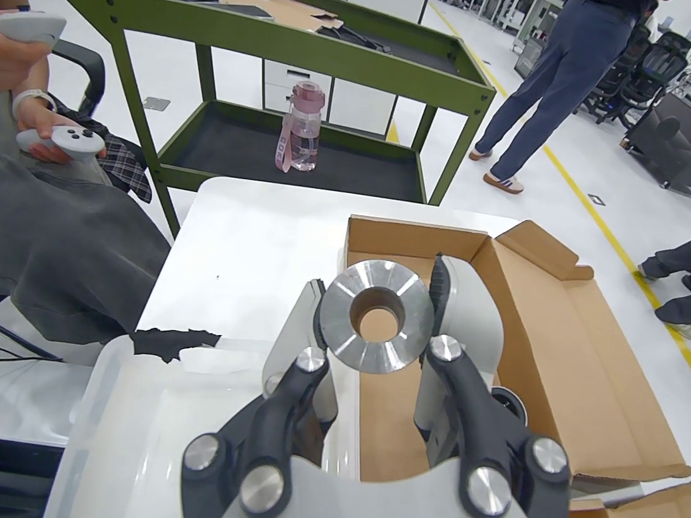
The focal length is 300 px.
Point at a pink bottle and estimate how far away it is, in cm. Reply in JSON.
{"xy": [301, 126], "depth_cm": 75.7}
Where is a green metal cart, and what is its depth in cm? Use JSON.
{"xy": [279, 42], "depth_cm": 47.3}
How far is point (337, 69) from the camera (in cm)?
50.4
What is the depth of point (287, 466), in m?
0.061
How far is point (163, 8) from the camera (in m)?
0.428
